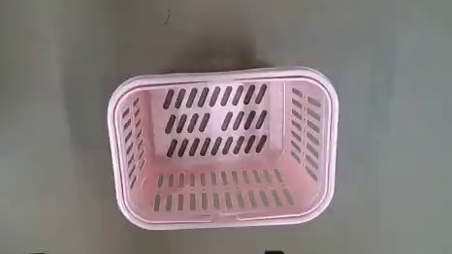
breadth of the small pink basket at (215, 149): 0.273m
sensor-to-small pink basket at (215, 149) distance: 0.616m
